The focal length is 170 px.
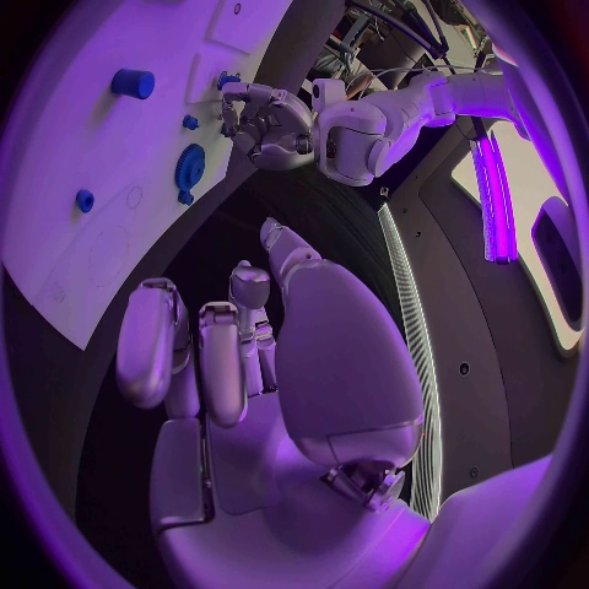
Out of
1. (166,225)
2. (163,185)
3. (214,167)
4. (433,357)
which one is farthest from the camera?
(433,357)

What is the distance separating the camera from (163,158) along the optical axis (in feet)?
0.469

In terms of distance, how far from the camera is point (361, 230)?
5.388 ft

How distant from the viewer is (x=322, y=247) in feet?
3.416

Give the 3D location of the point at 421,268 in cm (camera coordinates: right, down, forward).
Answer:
(145.9, -23.8, 147.6)

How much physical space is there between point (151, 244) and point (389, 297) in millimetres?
1629

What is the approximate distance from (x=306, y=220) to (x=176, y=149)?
984mm

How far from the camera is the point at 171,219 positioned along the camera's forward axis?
0.744 ft

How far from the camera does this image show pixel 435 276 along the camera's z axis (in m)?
1.297

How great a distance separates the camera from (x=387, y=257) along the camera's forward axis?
1816 mm

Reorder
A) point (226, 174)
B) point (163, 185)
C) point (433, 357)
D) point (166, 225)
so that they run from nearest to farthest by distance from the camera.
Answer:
point (163, 185) → point (166, 225) → point (226, 174) → point (433, 357)

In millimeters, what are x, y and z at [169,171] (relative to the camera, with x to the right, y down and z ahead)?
(-164, -136, 166)

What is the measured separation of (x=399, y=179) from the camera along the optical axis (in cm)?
219.1

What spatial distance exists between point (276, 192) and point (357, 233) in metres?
0.927

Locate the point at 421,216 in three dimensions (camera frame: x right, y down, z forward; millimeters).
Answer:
(1736, -827, 1671)

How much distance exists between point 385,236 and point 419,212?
568 mm

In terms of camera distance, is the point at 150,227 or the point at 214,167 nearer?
the point at 150,227

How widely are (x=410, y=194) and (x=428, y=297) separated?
59.47 inches

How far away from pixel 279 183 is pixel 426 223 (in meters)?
1.854

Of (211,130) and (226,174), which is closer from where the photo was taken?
(211,130)

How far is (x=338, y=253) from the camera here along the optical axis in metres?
1.133

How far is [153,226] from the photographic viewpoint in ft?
0.622
